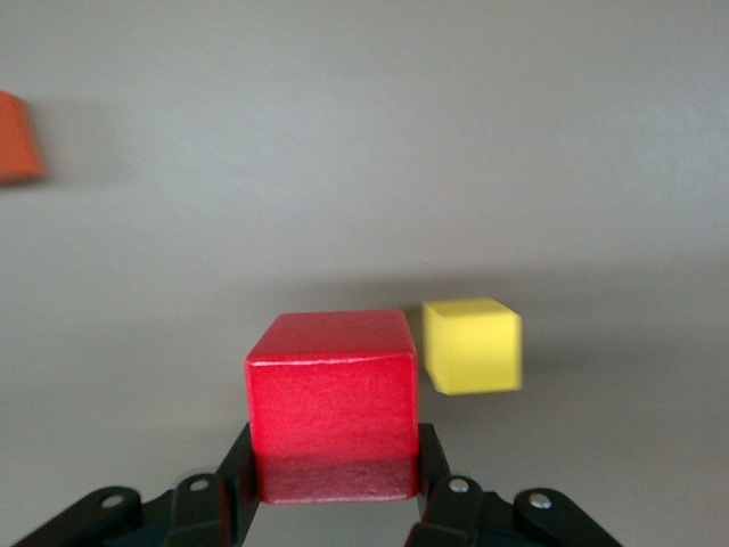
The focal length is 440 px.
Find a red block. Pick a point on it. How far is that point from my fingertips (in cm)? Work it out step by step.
Where the fingertips would meet: at (340, 445), depth ≈ 16.4 cm
Red block: at (330, 393), depth ≈ 12.7 cm
Ahead = object depth - fingertip depth = 12.7 - 16.4 = -3.7 cm
Right of the fingertips ≈ 0.0 cm
Down from the fingertips ≈ -2.9 cm
Distance = √(ahead² + right² + down²) = √((-3.7)² + 0.0² + (-2.9)²) = 4.7 cm
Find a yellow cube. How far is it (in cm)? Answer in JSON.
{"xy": [474, 343], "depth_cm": 24.8}
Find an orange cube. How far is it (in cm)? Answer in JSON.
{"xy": [18, 137], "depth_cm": 26.3}
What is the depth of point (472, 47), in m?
0.28
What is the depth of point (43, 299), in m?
0.29
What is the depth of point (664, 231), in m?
0.31
